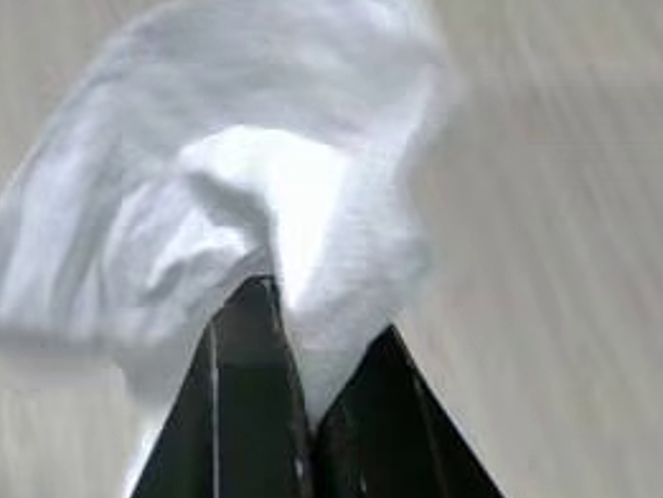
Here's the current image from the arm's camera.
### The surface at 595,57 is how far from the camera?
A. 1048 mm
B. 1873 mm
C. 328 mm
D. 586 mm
A

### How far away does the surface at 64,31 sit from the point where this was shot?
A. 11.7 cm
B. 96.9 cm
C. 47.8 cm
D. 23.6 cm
B

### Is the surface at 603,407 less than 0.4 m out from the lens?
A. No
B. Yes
A

